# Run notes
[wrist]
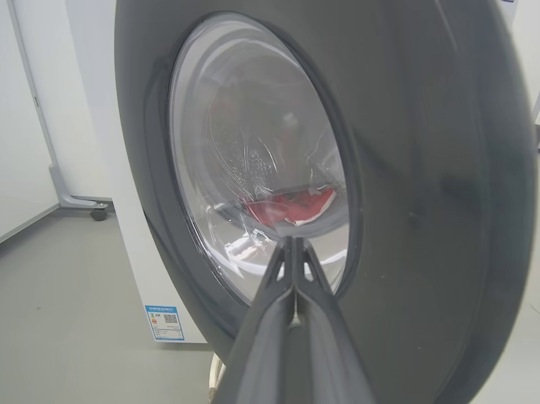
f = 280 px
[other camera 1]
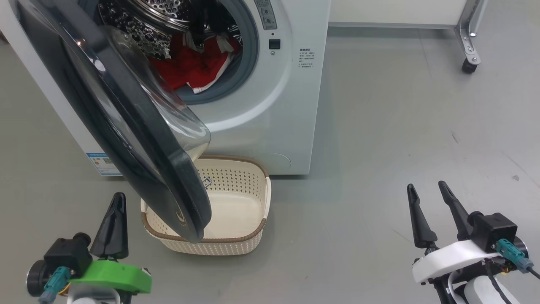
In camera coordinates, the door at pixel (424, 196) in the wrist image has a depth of 10.5 cm.
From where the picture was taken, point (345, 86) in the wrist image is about 11.7 cm away.
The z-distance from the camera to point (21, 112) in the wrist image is 82.4 cm.
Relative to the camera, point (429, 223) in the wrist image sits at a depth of 10.7 cm.
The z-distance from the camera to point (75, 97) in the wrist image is 83.7 cm.
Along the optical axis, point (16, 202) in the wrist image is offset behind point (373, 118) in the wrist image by 74.7 cm.
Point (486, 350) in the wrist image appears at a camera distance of 10.9 cm.
